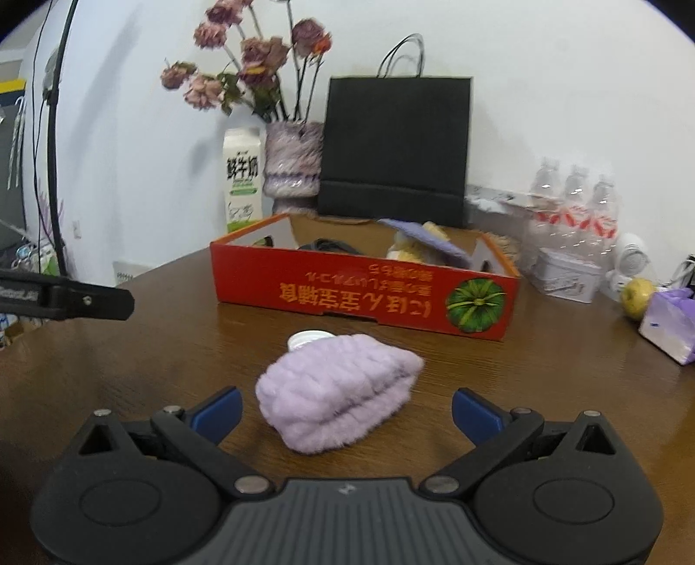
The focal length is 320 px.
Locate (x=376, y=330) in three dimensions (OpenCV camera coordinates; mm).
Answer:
(28, 16, 317)

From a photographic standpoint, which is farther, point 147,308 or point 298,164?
point 298,164

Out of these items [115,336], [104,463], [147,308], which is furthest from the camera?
[147,308]

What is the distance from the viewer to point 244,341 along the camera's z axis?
11.32 inches

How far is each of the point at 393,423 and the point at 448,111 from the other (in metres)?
0.452

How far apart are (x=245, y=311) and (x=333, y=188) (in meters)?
0.301

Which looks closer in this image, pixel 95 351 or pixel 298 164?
pixel 95 351

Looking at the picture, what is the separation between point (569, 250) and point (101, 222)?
1.519 m

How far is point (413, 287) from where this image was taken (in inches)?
11.77

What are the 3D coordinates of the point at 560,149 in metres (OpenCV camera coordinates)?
(0.399, -0.308, 0.451)

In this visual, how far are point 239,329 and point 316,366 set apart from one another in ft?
0.502

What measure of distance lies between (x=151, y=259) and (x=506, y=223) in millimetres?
1043

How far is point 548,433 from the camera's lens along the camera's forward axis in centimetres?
7.4

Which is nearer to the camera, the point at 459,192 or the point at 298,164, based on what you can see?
the point at 459,192

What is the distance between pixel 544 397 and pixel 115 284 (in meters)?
1.445

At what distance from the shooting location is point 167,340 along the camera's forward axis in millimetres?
280

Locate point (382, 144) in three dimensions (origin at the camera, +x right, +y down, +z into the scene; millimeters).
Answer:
(56, -278, 476)

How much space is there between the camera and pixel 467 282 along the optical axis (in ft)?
0.932

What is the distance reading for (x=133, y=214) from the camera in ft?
2.959

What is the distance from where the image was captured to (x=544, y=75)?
1.304 feet

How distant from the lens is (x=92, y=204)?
983 mm

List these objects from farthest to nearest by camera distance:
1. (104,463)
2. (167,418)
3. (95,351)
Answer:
1. (95,351)
2. (167,418)
3. (104,463)

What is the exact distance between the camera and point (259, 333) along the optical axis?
30.1 centimetres
